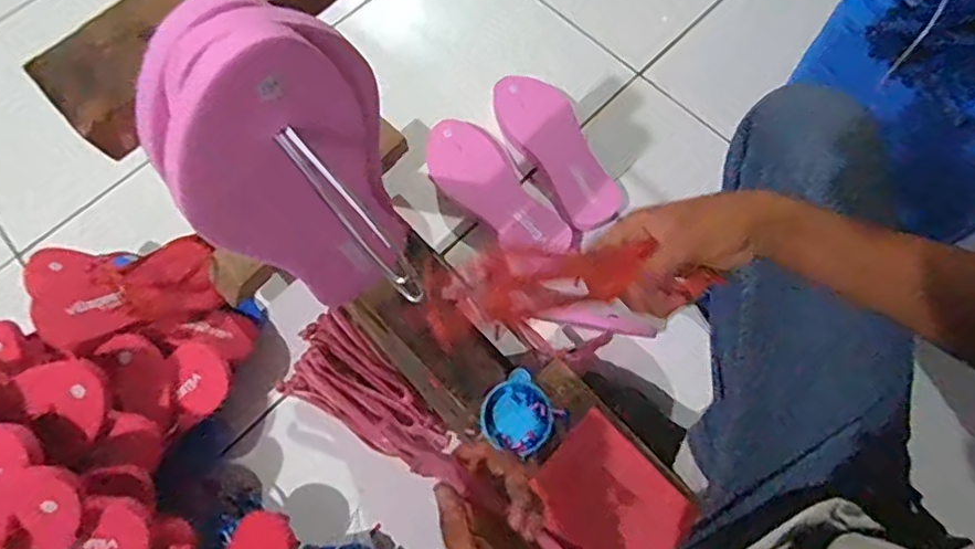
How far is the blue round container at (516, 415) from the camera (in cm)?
64.3
